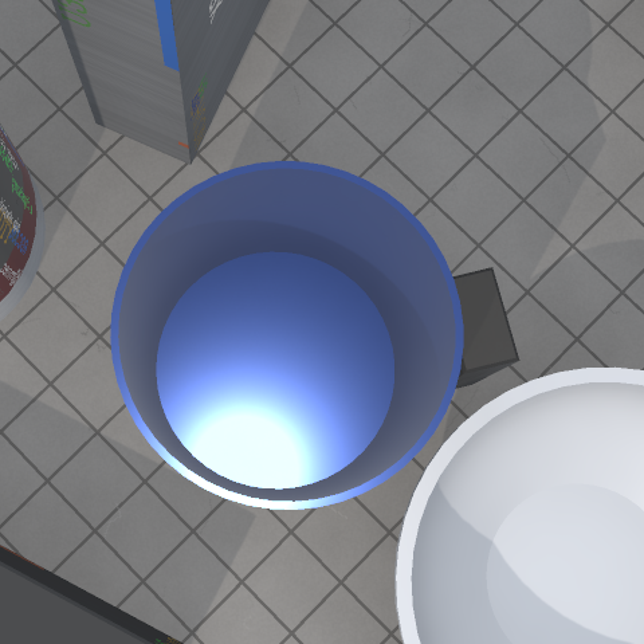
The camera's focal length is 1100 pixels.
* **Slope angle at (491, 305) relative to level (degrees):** 0
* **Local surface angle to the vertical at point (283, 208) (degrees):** 3
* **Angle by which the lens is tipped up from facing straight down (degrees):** 11
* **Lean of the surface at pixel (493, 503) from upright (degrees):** 63
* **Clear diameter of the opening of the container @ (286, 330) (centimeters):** 7.5
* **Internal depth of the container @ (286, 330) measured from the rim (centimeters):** 6.7
